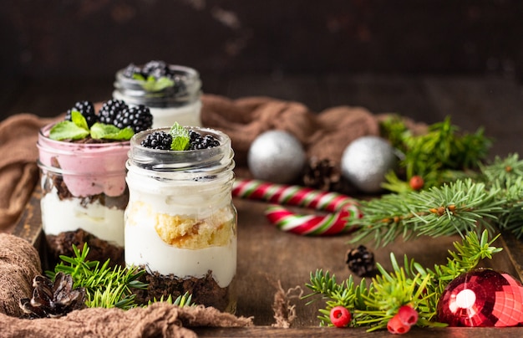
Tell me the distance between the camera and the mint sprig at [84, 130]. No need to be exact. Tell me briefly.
Somewhere near 27 inches.
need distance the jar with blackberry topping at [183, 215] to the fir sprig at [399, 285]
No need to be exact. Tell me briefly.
Around 5 inches.
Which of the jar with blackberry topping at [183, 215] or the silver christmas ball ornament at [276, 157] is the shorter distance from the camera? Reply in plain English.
The jar with blackberry topping, by the look of it.
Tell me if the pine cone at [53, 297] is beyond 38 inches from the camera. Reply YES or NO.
NO.
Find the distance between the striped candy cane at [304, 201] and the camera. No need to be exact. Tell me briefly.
I'd estimate 33 inches.
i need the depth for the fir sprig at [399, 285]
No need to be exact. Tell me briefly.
Approximately 21 inches.
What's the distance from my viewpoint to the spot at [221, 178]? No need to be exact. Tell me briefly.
Approximately 24 inches.
